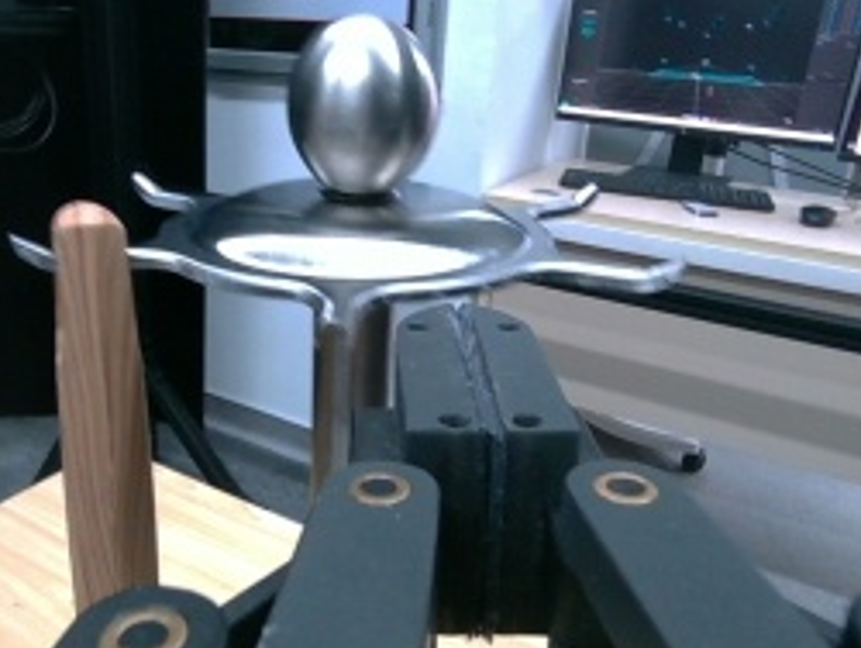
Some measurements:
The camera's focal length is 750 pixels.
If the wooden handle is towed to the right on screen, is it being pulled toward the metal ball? yes
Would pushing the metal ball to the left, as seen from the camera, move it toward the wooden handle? yes
